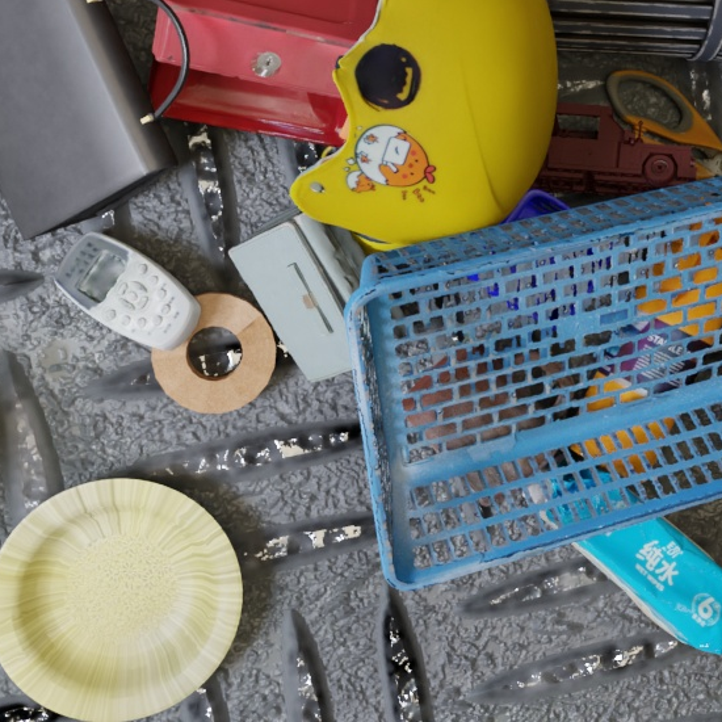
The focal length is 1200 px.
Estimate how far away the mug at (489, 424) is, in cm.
96.1
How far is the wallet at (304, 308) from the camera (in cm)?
92.6
